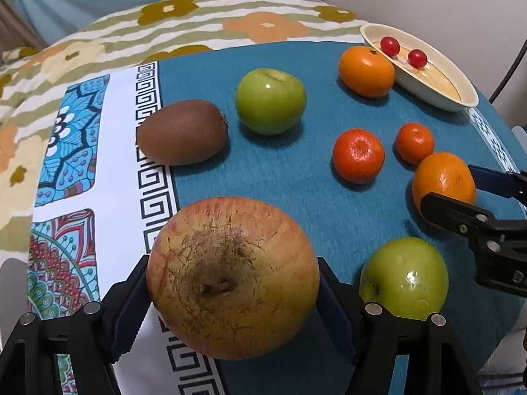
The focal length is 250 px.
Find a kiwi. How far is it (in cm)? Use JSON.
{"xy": [182, 137], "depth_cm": 15.3}
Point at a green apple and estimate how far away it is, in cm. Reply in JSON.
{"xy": [405, 278], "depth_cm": 8.6}
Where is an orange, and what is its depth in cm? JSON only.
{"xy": [367, 72], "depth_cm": 18.3}
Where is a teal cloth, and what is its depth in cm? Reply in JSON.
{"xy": [295, 191], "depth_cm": 16.3}
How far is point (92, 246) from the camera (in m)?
0.14
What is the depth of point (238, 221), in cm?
8.5
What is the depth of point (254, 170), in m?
0.17
